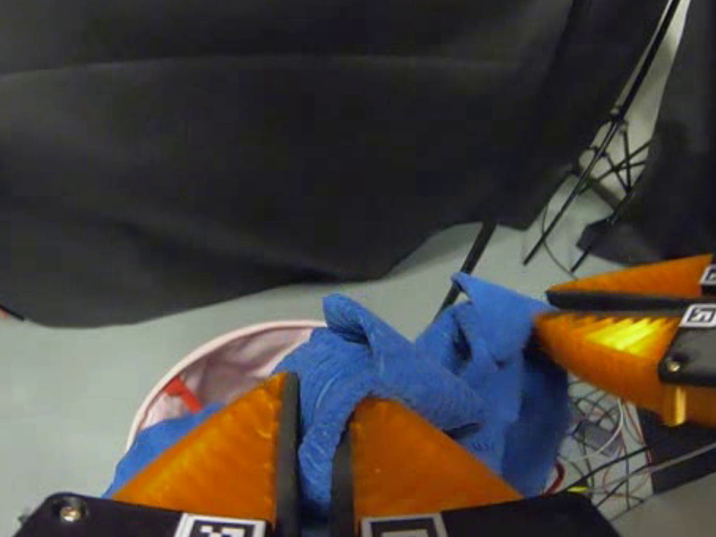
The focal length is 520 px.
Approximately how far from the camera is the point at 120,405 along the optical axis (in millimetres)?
979

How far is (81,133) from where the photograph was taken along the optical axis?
1.889ft

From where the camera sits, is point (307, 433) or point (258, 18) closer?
point (307, 433)

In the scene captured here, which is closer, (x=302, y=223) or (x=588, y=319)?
(x=588, y=319)

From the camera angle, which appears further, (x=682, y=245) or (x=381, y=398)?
(x=682, y=245)

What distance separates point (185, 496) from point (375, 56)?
65.5cm

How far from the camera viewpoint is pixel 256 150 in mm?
707

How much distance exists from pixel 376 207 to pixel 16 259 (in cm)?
64.9

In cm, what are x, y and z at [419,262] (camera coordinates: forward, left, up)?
(122.9, -15.0, 1.2)

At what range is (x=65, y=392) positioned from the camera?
965mm

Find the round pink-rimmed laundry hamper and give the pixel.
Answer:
(212,362)

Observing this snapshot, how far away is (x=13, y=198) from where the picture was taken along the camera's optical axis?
24.47 inches

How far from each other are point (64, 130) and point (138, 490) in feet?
2.078

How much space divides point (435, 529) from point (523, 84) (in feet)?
2.425

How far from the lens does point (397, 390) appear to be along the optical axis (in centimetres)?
14.7

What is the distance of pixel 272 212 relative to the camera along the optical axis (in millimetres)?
837

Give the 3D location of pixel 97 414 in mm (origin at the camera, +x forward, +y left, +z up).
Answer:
(959, 544, -390)

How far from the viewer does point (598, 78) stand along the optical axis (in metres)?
0.664
